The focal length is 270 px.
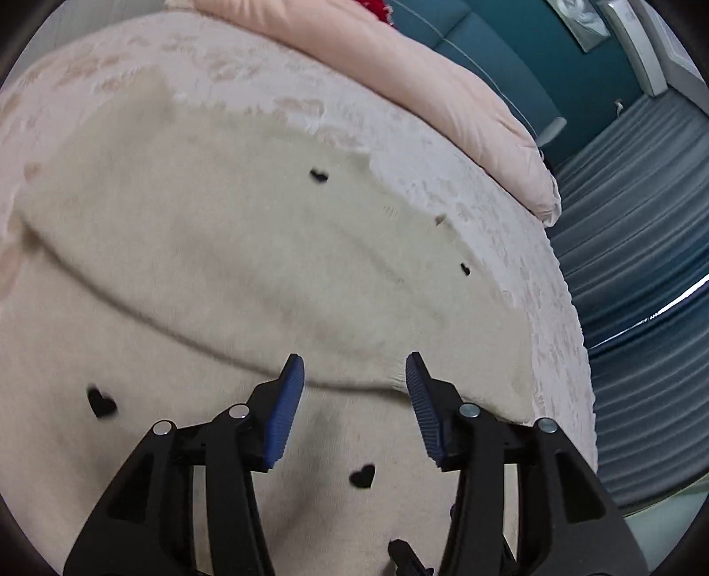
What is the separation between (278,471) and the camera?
12.1 centimetres

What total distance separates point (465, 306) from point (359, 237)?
0.499 ft

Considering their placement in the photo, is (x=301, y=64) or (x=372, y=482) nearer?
(x=372, y=482)

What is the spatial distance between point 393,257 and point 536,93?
1.873 m

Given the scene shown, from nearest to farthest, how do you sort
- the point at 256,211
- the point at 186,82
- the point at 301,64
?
the point at 256,211
the point at 186,82
the point at 301,64

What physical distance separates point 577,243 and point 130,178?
202.0 centimetres

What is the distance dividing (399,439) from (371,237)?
0.179 m

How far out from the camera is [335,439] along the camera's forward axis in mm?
150

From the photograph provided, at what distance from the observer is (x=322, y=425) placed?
15.0 centimetres

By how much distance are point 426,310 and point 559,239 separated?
5.986 ft

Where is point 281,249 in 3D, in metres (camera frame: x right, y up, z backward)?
(-0.052, 0.027, -0.190)

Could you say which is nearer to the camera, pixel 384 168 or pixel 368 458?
pixel 368 458

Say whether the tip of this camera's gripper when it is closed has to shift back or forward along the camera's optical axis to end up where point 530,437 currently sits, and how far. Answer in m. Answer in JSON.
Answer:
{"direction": "back", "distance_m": 0.068}

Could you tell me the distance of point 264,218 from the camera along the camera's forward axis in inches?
7.67

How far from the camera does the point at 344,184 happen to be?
0.276m

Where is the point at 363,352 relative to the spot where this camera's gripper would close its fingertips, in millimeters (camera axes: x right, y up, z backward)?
(7, -11, -57)

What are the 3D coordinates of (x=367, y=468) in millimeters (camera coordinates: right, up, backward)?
(8, -119, -150)

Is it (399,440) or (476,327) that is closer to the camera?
(399,440)

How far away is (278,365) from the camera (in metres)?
0.153

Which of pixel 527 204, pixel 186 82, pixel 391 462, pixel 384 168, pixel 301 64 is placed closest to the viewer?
pixel 391 462

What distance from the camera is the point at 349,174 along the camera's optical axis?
29.2cm

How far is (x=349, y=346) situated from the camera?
184 mm

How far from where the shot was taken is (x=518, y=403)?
270mm

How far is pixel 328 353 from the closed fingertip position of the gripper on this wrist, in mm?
47

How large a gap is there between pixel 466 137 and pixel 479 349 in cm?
75.9

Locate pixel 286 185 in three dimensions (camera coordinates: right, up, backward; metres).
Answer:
(-0.060, 0.090, -0.225)

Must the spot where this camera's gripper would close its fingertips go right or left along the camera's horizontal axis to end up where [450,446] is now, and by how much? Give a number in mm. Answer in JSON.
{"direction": "right", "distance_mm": 28}
